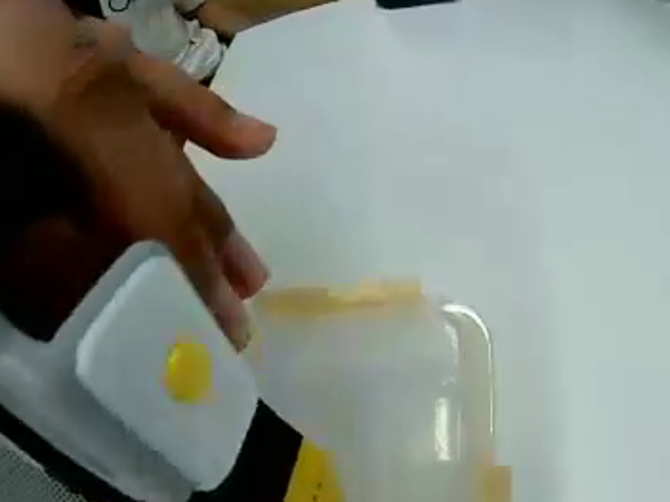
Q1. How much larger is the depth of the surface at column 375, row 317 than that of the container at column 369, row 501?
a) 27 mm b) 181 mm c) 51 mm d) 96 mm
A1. c

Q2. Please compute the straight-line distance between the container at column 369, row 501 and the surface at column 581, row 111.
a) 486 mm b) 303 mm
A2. b

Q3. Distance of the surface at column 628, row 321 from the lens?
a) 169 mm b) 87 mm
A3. a

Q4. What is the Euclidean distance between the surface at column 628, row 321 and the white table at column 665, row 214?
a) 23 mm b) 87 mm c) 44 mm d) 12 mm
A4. b

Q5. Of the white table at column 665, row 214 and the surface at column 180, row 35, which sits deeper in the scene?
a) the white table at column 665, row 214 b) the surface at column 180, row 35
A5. b

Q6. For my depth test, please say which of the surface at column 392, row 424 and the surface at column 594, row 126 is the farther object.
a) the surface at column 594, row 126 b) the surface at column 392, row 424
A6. a

